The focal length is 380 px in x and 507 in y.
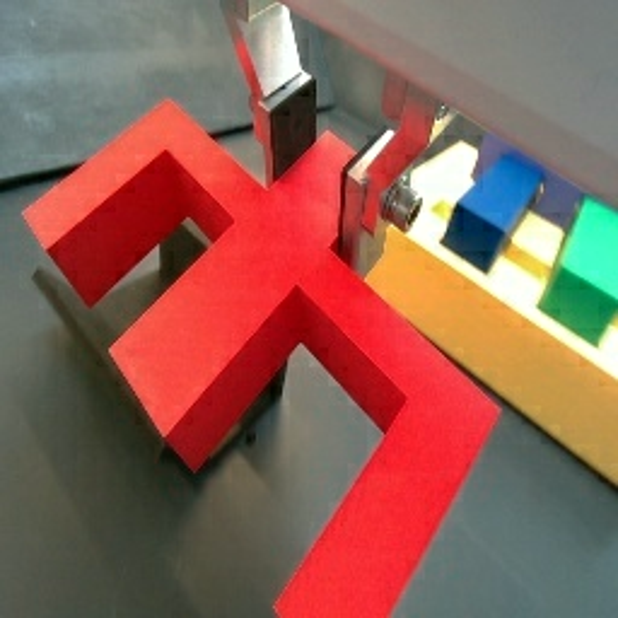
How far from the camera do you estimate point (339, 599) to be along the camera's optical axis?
3.30 inches

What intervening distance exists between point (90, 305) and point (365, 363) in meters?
0.119

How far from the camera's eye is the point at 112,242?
151 mm

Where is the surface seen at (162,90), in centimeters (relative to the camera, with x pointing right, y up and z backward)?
(-15.4, 18.0, -41.3)

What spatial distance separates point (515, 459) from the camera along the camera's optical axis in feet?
0.785

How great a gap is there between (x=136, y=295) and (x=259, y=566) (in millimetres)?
157

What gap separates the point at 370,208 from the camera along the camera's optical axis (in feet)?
0.375

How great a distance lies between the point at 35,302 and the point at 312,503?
203 millimetres

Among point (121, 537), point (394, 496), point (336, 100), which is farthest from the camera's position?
point (336, 100)

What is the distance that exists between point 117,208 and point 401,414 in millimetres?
119

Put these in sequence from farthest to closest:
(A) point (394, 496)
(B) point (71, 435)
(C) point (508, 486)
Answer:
(C) point (508, 486) → (B) point (71, 435) → (A) point (394, 496)

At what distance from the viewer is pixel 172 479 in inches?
7.52

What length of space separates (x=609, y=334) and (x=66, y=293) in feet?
1.112

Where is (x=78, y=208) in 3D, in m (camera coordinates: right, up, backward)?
(-0.082, 0.028, -0.137)

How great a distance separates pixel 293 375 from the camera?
9.79 inches

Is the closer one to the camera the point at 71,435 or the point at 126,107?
the point at 71,435

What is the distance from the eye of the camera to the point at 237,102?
18.90 inches

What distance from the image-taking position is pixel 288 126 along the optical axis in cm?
13.3

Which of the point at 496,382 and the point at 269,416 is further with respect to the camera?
the point at 496,382

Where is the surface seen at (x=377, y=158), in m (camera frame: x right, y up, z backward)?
(0.022, 0.033, -0.108)

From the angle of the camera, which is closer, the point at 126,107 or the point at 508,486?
the point at 508,486

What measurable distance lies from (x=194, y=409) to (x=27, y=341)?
180 mm

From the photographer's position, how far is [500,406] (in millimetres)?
267
